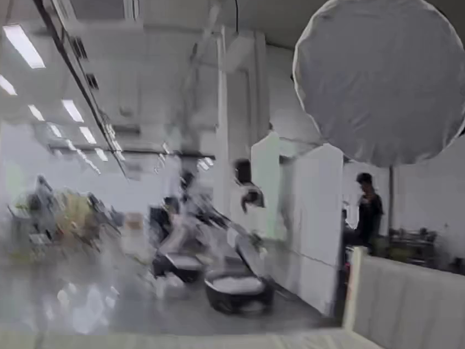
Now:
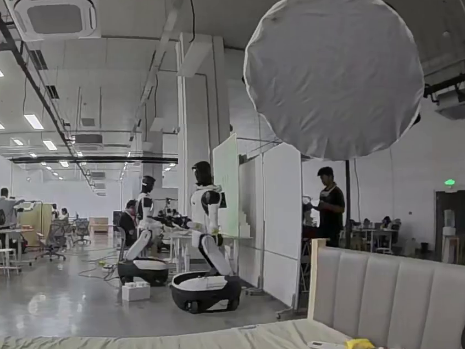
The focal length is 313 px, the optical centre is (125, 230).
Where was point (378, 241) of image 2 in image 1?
[414, 253]
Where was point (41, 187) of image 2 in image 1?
[77, 177]
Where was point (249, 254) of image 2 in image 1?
[285, 257]
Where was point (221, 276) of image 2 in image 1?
[256, 278]
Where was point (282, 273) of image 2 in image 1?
[318, 279]
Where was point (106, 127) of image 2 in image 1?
[145, 120]
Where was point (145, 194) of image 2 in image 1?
[183, 189]
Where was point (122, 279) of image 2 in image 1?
[156, 275]
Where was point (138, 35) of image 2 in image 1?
[180, 29]
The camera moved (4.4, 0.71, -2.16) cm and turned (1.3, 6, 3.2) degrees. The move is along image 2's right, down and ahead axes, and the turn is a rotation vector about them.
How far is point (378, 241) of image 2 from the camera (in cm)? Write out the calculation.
Match in image 1: (414, 253)
Lens distortion: too large to triangulate
Depth by eye ≈ 528.7 cm
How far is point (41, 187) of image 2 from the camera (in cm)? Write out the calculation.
Match in image 1: (77, 177)
Lens distortion: small
Corrected for the turn = (77, 177) rotated by (-1.3, -6, -3.2) degrees = (40, 187)
Parallax in x = 40 − 41 = -1 px, too small to triangulate
Depth by eye ≈ 770.8 cm
